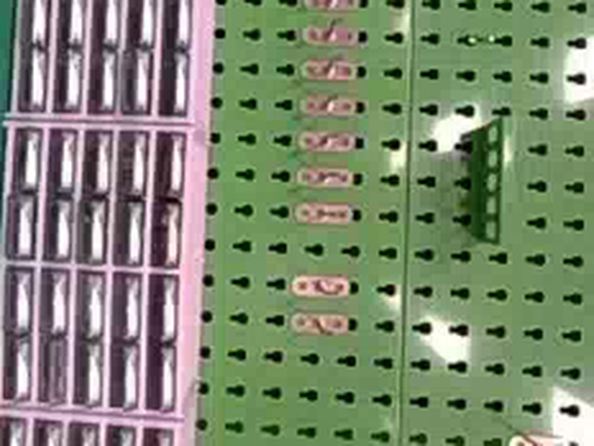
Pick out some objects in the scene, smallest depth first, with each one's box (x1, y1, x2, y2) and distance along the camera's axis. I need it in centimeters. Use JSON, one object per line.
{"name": "shiny metal part", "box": [161, 346, 177, 413], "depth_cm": 61.1}
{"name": "shiny metal part", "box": [159, 277, 179, 343], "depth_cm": 61.5}
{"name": "shiny metal part", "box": [161, 202, 182, 269], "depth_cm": 61.9}
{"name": "shiny metal part", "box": [125, 133, 148, 197], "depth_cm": 62.2}
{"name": "shiny metal part", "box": [82, 200, 108, 264], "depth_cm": 62.3}
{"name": "shiny metal part", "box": [49, 200, 74, 261], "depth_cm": 62.6}
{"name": "shiny metal part", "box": [54, 133, 77, 195], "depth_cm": 63.0}
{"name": "green terminal block", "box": [463, 118, 504, 244], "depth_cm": 71.9}

